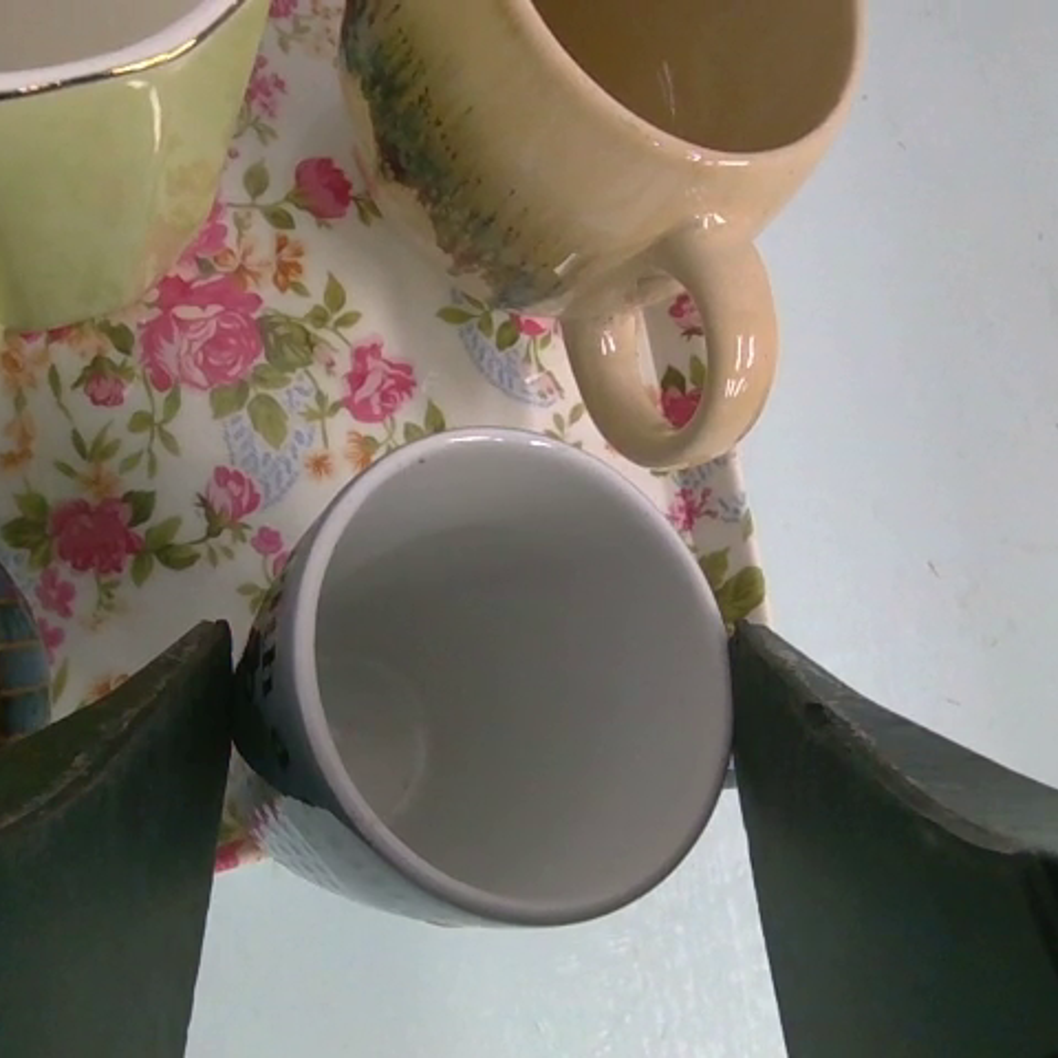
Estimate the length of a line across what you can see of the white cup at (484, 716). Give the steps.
Physical span ≈ 6.0 cm
Endpoints: (484, 430), (484, 922)
Span in the image = 922 − 430 = 492 px
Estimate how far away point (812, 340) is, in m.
0.290
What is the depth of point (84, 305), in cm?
17.5
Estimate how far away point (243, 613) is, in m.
0.210
